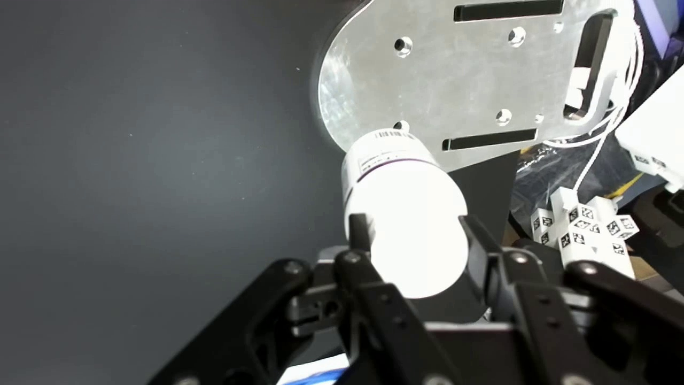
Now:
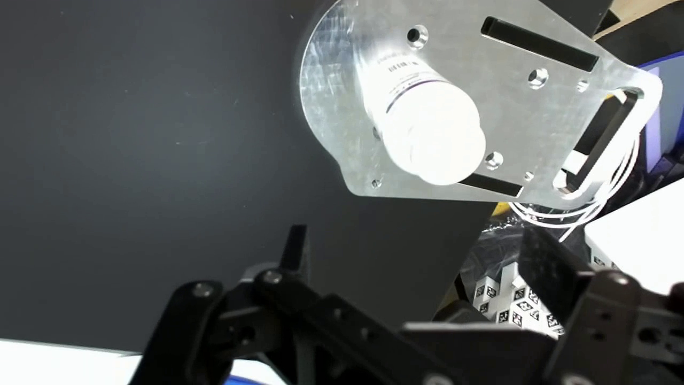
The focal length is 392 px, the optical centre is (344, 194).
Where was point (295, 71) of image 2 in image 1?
[315, 110]
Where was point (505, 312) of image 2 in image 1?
[566, 236]
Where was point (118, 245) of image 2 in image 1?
[224, 293]
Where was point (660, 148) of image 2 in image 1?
[666, 30]
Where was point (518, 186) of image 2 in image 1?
[533, 130]
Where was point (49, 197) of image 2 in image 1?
[163, 274]
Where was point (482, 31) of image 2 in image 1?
[454, 19]
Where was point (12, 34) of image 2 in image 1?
[100, 164]
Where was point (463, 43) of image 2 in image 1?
[442, 34]
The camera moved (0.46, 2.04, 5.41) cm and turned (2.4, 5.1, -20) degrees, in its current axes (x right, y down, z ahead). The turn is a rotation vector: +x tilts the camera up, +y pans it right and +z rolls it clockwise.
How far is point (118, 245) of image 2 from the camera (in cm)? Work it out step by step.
Same point in image 1: (224, 293)
Lens distortion: small
With the camera's turn undone = (224, 293) rotated by (-2.4, -5.1, 20) degrees = (153, 259)
Shift in x = 153 − 118 = 35 px
Pixels from centre = 153 − 344 = -191 px
Depth = (focal length × move right − pixels from centre × move ahead) ÷ shift = (392 × 0.46 − (-191) × 5.41) ÷ 35 = (180.32 − (-1033.31)) ÷ 35 = 1213.63 ÷ 35 = 34.7 cm
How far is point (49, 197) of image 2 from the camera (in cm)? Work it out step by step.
Same point in image 1: (163, 274)
Lens distortion: small
With the camera's turn undone = (163, 274) rotated by (-2.4, -5.1, 20) degrees = (97, 218)
Shift in x = 97 − 49 = 48 px
Pixels from centre = 97 − 344 = -247 px
Depth = (focal length × move right − pixels from centre × move ahead) ÷ shift = (392 × 0.46 − (-247) × 5.41) ÷ 48 = (180.32 − (-1336.27)) ÷ 48 = 1516.59 ÷ 48 = 31.6 cm
